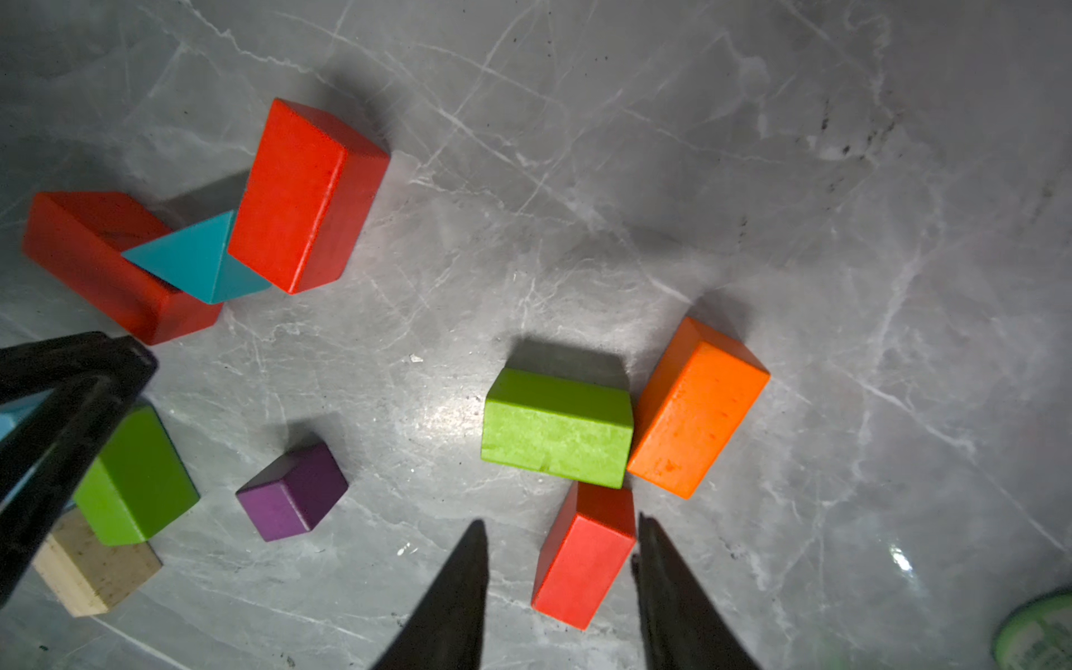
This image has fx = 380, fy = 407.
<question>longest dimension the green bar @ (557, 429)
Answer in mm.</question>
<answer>61 millimeters</answer>
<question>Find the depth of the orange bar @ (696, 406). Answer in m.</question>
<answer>0.144 meters</answer>
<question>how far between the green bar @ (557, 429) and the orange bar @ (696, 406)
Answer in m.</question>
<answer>0.055 meters</answer>
